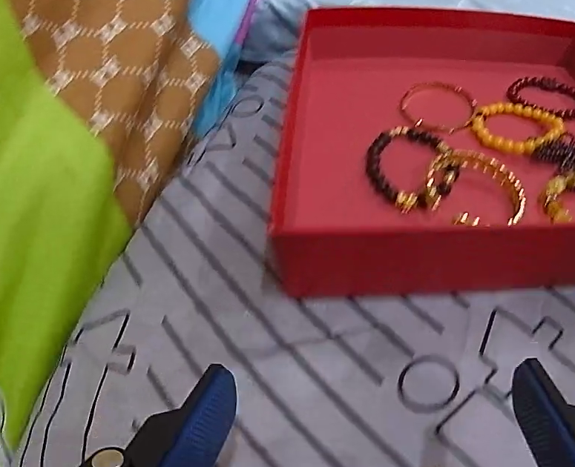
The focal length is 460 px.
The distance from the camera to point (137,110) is 9.9 in.
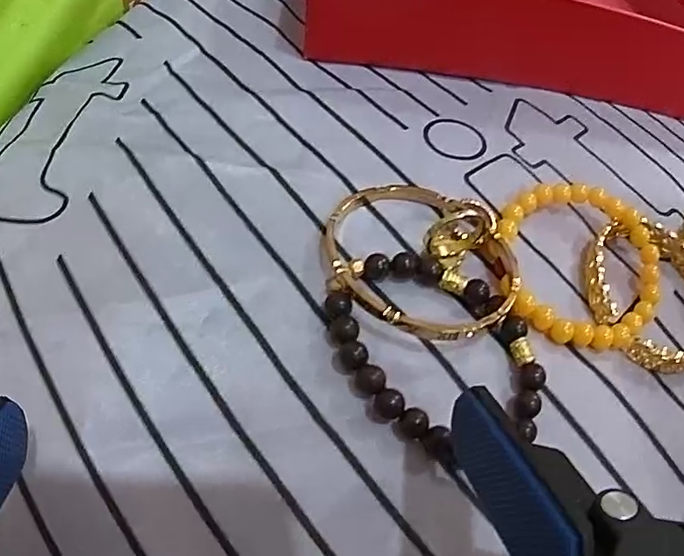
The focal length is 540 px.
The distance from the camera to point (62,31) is 7.9 in.
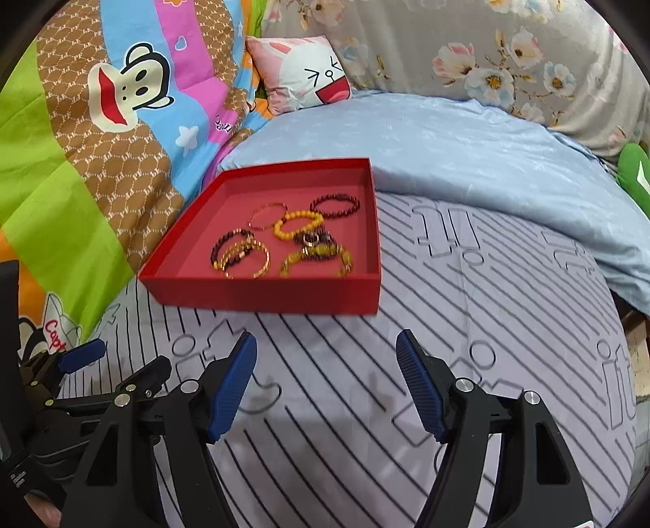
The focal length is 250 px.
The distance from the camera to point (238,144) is 19.7 in.
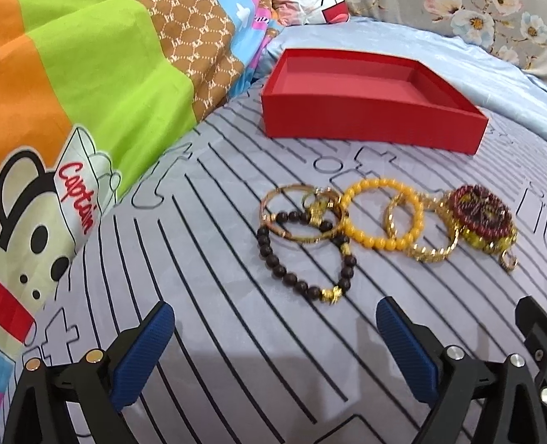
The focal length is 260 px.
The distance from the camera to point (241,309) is 5.5 in.
